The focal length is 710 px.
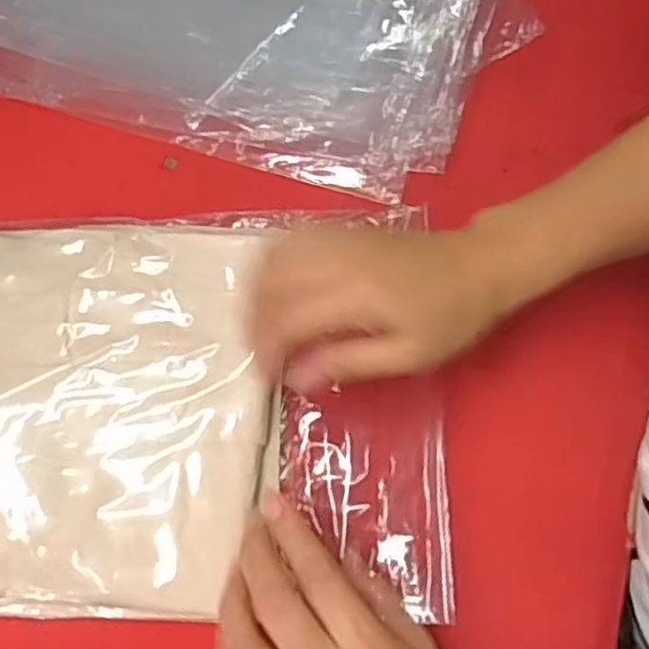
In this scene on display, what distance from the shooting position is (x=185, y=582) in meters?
0.360

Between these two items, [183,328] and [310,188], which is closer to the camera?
[183,328]

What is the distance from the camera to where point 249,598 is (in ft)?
1.071

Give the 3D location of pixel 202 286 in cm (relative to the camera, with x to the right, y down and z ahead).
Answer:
(-7.0, -2.3, 40.4)

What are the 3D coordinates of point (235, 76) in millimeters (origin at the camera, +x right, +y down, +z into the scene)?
(-58, -162, 444)

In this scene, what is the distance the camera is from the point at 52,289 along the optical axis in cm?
39.7

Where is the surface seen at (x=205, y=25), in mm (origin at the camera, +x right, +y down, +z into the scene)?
(-81, -205, 465)

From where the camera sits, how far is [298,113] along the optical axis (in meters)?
0.445

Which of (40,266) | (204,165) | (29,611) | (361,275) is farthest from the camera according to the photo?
(204,165)

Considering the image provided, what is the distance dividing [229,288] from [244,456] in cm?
9.3

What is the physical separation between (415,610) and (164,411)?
0.156 metres

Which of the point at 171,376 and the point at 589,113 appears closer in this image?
the point at 171,376

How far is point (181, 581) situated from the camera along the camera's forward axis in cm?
36.0

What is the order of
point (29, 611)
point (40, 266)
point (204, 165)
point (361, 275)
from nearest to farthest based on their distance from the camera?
1. point (361, 275)
2. point (29, 611)
3. point (40, 266)
4. point (204, 165)

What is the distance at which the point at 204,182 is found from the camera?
1.485ft

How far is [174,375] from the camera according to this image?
1.264 ft

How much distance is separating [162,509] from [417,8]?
34.5 cm

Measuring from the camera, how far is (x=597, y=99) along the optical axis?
0.442m

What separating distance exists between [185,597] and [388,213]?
0.778 ft

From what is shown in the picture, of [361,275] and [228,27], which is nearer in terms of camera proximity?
[361,275]

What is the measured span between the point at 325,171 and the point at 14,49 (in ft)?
0.757

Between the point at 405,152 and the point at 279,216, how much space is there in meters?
0.088

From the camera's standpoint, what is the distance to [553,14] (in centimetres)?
44.1
